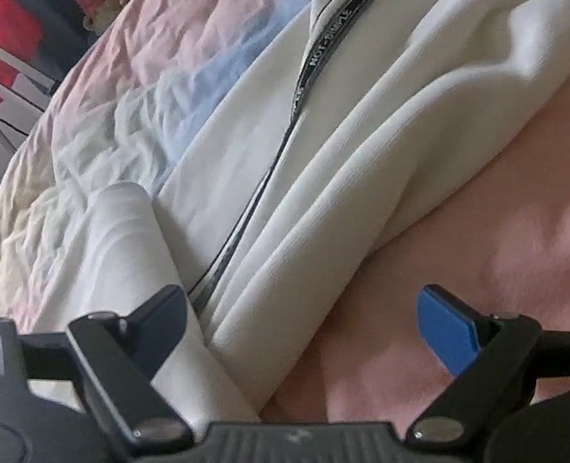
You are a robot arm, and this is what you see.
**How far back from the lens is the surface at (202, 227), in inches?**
11.2 inches

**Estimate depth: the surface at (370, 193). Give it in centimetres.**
17.2 centimetres

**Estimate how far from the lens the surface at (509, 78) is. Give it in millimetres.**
157 millimetres

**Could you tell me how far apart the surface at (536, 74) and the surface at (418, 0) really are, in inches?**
4.0 inches

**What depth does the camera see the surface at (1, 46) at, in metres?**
1.047 metres

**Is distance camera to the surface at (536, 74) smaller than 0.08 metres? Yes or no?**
no

